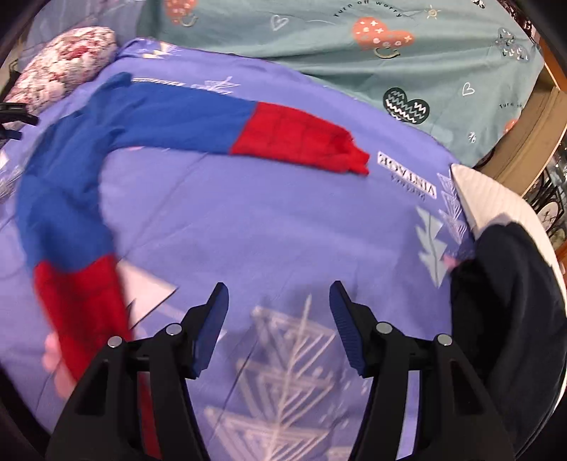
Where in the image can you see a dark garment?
[510, 312]

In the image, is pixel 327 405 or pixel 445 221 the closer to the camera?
pixel 327 405

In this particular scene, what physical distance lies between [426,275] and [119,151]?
50.9 centimetres

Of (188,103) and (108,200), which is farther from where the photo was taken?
(188,103)

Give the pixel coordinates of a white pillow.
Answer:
(496, 202)

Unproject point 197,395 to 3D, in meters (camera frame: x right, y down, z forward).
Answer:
(-0.067, 0.133, 0.131)

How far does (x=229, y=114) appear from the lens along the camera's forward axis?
330 millimetres

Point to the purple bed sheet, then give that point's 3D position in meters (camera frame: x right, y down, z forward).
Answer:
(265, 227), at (-0.017, -0.005, 0.244)

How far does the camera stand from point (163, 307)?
0.17m

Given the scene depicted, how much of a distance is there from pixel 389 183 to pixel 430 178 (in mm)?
165

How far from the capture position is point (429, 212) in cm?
36.7

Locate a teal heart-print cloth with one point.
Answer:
[354, 43]

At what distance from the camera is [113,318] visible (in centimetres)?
14.0

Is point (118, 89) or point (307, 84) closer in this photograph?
point (118, 89)

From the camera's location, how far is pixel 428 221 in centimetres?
35.3

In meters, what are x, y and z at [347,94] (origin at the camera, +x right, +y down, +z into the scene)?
(0.175, -0.355, 0.467)

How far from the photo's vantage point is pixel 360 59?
0.40 meters

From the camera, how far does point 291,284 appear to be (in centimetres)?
21.3

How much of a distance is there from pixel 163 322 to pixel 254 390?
0.10 meters

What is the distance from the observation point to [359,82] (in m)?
0.46

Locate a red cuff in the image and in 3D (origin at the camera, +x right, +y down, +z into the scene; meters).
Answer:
(311, 142), at (0.052, -0.148, 0.338)

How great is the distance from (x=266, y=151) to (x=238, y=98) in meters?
0.16
